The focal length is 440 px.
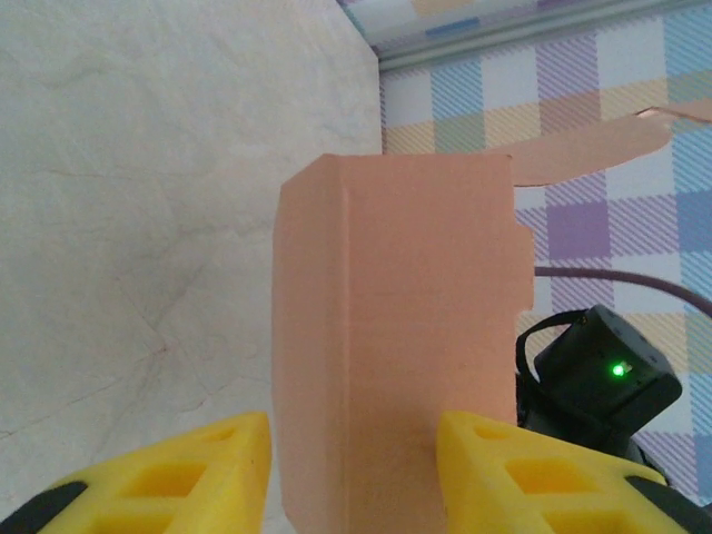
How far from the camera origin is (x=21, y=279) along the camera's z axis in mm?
208

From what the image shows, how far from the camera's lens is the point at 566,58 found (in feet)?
2.28

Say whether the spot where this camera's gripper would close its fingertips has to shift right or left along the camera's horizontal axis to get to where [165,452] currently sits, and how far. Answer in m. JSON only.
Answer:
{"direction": "left", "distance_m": 0.031}

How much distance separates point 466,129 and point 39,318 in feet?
2.29

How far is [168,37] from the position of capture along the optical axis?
0.30m

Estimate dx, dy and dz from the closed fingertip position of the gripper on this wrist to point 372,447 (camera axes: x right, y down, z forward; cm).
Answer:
(0.4, 0.5, 0.4)

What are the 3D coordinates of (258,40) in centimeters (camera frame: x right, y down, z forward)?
(-8.6, -21.5, 40.8)

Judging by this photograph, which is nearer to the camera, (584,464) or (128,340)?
(584,464)

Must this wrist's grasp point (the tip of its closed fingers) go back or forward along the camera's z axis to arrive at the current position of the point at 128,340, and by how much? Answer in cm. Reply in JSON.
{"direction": "forward", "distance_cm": 16.8}

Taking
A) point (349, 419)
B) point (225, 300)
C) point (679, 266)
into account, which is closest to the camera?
point (349, 419)

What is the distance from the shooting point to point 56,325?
0.729 feet

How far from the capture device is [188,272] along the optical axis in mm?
310

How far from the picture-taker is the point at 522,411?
0.30 m

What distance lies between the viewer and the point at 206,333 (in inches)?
12.77

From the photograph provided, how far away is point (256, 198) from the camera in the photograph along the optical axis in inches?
15.45

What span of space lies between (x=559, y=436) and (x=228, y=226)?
0.945ft

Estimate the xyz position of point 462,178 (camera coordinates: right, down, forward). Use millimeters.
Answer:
(26, -21, 102)

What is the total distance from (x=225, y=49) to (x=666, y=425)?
74.0 cm

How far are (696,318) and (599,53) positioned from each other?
1.393 ft

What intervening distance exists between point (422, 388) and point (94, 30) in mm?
279

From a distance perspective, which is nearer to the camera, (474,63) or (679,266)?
(679,266)

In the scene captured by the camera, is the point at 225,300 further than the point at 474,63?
No

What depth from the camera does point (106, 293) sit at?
249 mm

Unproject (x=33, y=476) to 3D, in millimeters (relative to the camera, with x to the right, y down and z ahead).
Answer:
(-152, 100, 208)

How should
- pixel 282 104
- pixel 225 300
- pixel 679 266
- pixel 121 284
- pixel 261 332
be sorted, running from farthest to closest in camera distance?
pixel 679 266 → pixel 282 104 → pixel 261 332 → pixel 225 300 → pixel 121 284

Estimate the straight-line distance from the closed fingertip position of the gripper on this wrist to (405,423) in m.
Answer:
0.01

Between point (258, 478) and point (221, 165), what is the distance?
30.8cm
